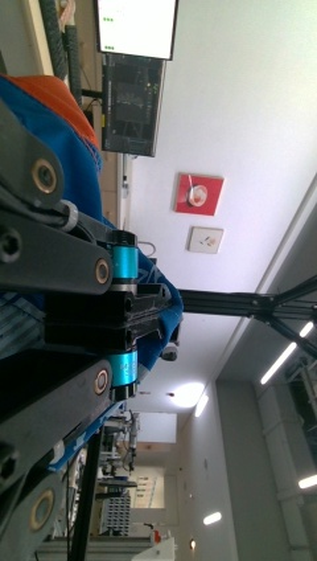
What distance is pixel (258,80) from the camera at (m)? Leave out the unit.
2.52
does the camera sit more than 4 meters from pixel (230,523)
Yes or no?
Yes.
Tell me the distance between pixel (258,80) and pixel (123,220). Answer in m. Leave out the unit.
1.79
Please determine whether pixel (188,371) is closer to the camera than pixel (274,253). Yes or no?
No.
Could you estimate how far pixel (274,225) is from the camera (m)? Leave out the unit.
3.60
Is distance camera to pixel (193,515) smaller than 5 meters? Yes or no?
No.
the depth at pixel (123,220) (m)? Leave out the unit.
3.10
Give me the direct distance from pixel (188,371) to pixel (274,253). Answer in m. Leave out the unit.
3.31
